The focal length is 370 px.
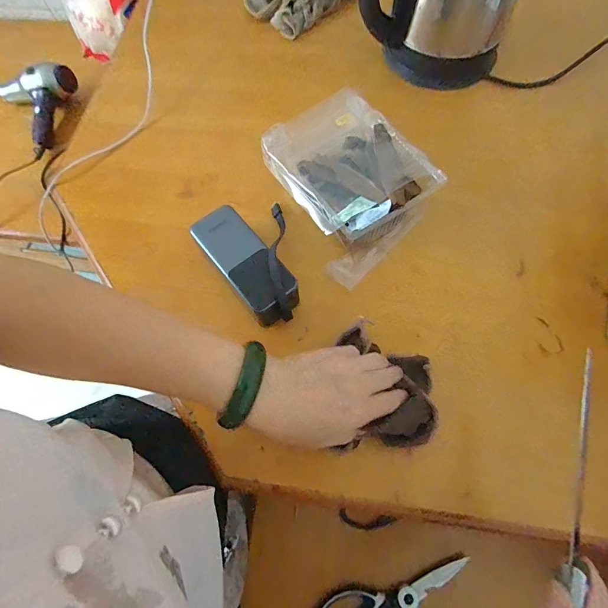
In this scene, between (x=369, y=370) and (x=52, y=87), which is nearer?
(x=369, y=370)

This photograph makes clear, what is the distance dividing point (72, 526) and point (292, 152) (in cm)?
39.6

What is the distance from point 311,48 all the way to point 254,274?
1.411 ft

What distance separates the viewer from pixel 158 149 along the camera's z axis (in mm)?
509

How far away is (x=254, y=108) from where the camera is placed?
0.541 m

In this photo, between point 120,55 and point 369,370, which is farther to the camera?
point 120,55

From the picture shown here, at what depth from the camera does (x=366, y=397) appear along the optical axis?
0.308m

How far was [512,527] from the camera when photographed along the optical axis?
324mm

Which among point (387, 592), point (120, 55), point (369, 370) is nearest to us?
point (369, 370)

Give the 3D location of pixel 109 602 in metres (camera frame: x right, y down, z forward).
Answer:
(-0.087, 0.133, 0.164)

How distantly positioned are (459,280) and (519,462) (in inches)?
7.52

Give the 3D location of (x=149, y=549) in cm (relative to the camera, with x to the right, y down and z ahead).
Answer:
(-8.9, 14.1, 21.2)

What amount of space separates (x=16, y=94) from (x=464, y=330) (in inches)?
39.67

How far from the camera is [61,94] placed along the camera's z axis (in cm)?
77.2

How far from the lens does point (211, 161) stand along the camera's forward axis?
0.497 m

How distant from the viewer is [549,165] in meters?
0.492

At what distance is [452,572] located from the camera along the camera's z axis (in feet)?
1.469

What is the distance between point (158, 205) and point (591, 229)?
21.34 inches

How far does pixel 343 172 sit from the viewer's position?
0.405 m

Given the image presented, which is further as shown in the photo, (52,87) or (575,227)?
(52,87)

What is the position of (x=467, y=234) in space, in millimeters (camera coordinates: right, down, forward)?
(193, -82, 435)

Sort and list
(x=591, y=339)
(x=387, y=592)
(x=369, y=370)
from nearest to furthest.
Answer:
(x=369, y=370) → (x=591, y=339) → (x=387, y=592)

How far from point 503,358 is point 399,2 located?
0.453m
